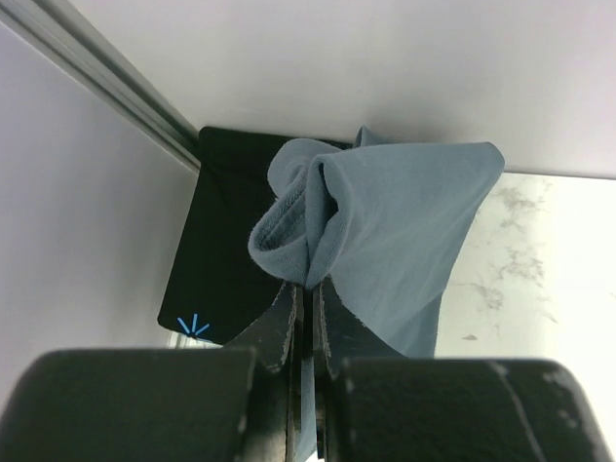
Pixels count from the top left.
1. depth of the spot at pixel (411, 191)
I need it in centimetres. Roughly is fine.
20
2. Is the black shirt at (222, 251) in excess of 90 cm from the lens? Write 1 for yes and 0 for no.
0
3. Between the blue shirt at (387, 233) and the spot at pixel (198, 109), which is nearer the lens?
blue shirt at (387, 233)
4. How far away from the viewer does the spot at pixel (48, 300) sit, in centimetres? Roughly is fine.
31
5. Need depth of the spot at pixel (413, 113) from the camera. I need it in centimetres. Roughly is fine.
32
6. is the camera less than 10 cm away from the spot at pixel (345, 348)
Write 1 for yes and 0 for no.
1
